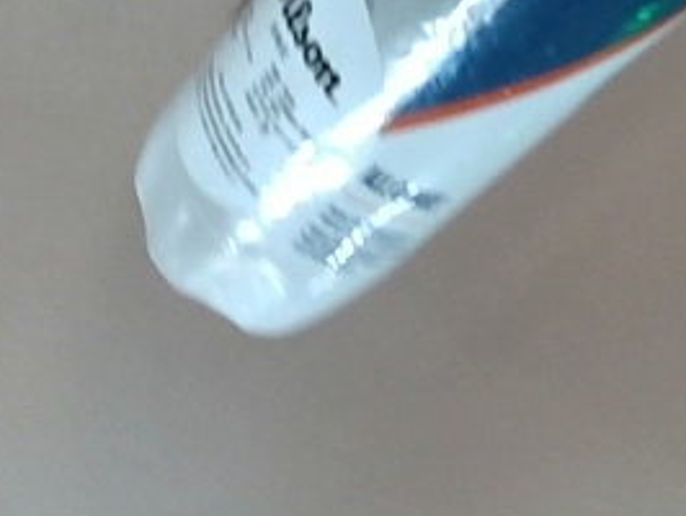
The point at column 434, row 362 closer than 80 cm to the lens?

Yes.

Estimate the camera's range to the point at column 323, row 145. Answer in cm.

~22.1 cm.

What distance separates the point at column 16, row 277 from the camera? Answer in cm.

~37.8 cm.

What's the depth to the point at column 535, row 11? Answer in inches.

~7.5 in.

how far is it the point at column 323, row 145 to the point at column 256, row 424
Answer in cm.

~21.4 cm.

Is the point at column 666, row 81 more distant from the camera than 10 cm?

Yes.

